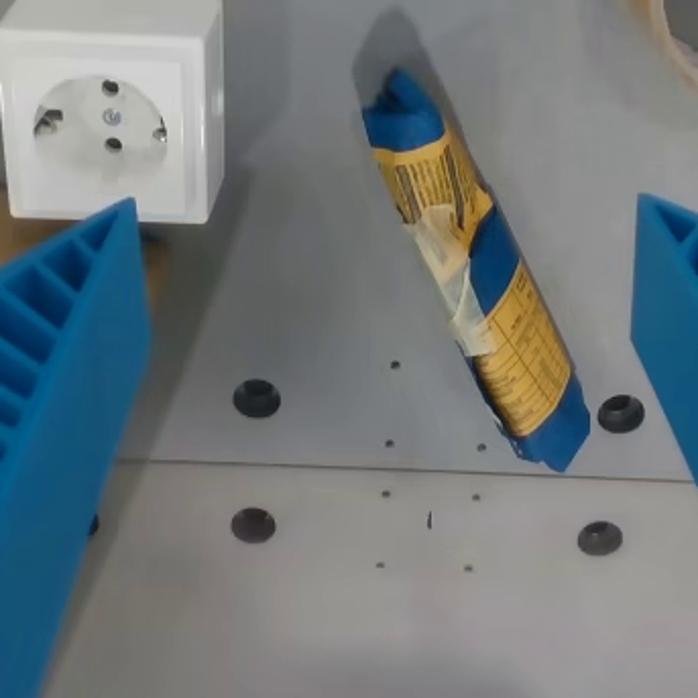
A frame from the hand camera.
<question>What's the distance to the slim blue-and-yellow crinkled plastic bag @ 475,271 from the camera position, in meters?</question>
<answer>0.412 m</answer>
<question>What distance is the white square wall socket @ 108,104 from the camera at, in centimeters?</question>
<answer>38.2 cm</answer>
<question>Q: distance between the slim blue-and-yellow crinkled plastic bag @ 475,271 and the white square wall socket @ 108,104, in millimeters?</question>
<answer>131 mm</answer>
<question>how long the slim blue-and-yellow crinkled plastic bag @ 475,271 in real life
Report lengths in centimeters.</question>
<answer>15.5 cm</answer>
